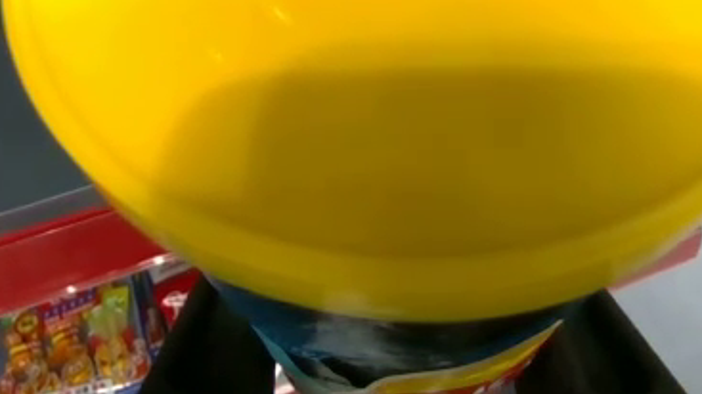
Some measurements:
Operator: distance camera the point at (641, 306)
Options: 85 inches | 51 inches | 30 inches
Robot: 51 inches
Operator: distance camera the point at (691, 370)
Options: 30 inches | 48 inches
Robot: 48 inches
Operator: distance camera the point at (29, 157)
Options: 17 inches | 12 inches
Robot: 12 inches
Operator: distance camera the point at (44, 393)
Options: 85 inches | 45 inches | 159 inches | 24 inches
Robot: 24 inches
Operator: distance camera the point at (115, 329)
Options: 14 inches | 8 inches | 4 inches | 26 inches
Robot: 26 inches
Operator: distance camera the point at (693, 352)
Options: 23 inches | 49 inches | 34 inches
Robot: 49 inches
